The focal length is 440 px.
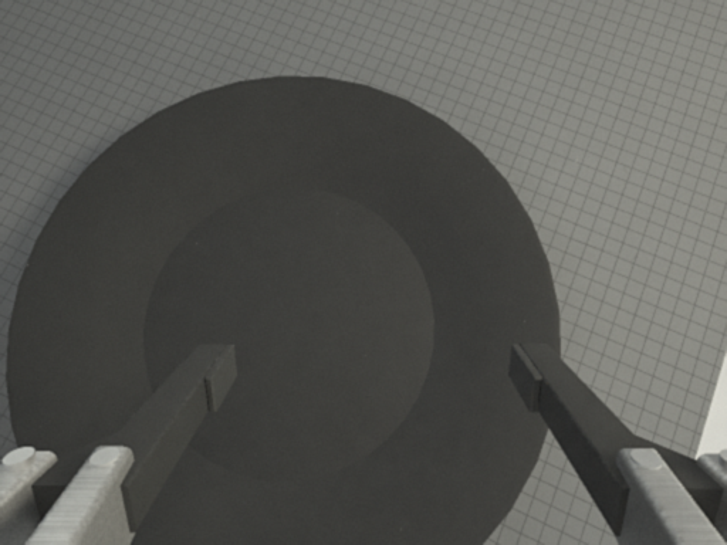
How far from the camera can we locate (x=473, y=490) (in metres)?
0.187

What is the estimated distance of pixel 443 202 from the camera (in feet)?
0.721

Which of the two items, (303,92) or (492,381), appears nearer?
(492,381)

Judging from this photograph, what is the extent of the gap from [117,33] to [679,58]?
324mm

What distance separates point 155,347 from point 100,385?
0.029 meters

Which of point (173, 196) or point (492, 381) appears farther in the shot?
point (173, 196)

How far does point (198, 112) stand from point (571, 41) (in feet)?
0.690

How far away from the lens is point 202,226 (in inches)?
9.10

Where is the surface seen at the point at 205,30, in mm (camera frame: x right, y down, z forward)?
(-94, -143, 261)

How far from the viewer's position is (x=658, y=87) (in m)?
0.243

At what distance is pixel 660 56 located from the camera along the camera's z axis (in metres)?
0.247

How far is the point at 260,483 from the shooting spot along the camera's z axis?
20.3 cm

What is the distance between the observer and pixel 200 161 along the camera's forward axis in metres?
0.230

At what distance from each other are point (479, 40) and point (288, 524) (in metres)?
0.270

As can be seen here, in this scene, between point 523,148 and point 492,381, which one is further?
point 523,148

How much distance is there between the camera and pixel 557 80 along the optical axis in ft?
0.808

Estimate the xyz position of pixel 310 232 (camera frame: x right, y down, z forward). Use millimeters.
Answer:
(-28, -21, 228)

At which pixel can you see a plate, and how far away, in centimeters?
[320,310], 22.0 centimeters
